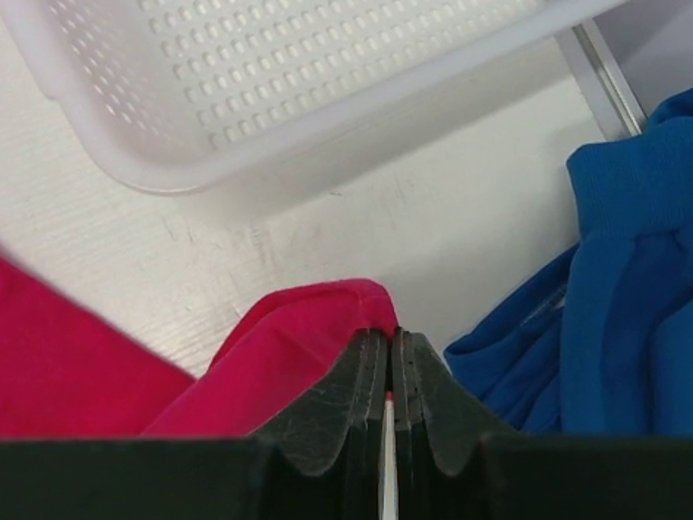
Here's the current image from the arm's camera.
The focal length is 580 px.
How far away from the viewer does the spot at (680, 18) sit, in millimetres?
362 mm

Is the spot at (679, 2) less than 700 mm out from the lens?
yes

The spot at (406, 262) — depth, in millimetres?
349 mm

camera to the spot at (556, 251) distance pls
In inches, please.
14.0 in

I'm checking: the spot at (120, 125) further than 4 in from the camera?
yes

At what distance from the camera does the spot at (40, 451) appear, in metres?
0.034 m

